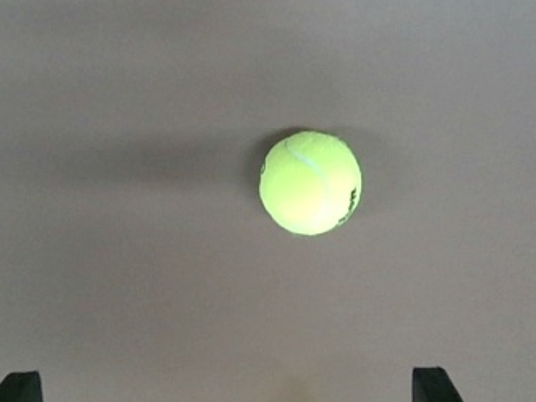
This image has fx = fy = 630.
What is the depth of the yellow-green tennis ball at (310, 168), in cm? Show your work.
Actual size ≈ 6.5 cm
Edges: (310, 132), (310, 234)
Size in pixels = 234 - 132 = 102 px
Distance from the camera = focal length × actual size / size in pixels = 630 × 6.5 / 102 = 40.1 cm
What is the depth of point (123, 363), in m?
0.497
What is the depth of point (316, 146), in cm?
39.9
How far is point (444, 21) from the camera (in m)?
0.411
